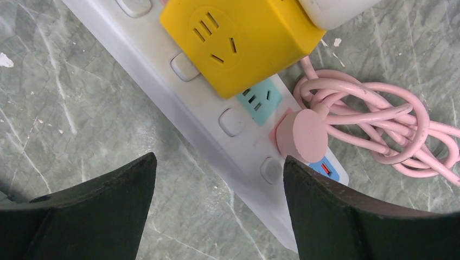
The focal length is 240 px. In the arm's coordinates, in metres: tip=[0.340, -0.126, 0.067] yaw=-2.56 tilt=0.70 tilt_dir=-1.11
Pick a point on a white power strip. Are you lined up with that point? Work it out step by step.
White power strip: pixel (243, 156)
Where the gripper would land, going straight down: (219, 158)
Gap right in the picture ≈ 0.014 m
Gap up in the picture ≈ 0.003 m
Picture right, in the arm's axes = (cos(yaw), sin(yaw)) = (cos(-2.56), sin(-2.56)) = (-0.836, -0.549)
Picture up, in the arm's axes = (-sin(yaw), cos(yaw)) = (0.549, -0.836)
Move = gap right × picture right + gap up × picture up = 0.014 × (-0.836, -0.549) + 0.003 × (0.549, -0.836) = (-0.010, -0.010) m
Target = tip + move = (0.340, -0.126) + (-0.010, -0.010) = (0.330, -0.136) m
Distance to move = √((-0.010)² + (-0.010)²) = 0.014 m
Lined up (within 0.02 m)? 0.014 < 0.02, so yes
